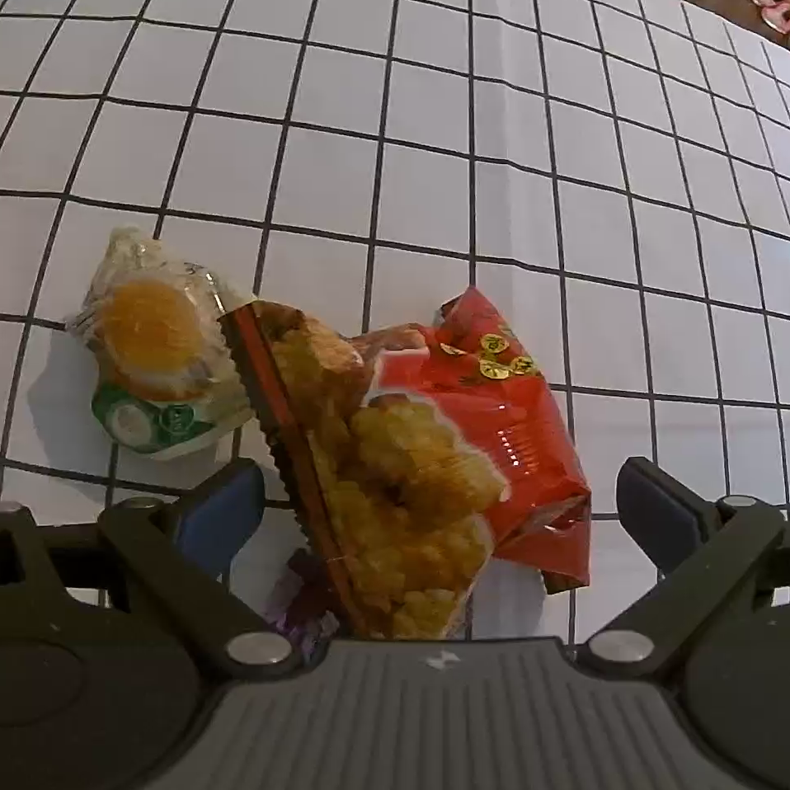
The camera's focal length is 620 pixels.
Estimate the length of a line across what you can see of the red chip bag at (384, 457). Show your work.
True size ≈ 6.7 cm
Edges: (292, 495), (549, 390)
Size in pixels = sqrt((549 - 292)^2 + (495 - 390)^2) = 278 px
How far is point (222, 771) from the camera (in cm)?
4.1
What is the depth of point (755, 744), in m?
0.042
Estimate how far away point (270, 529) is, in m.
0.168
